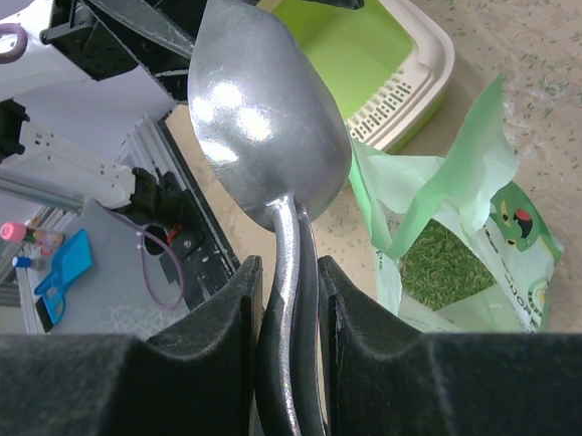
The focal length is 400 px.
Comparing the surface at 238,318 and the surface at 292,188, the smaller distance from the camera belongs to the surface at 238,318.
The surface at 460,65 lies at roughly twenty-two inches from the camera.
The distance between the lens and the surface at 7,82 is fifteen inches.
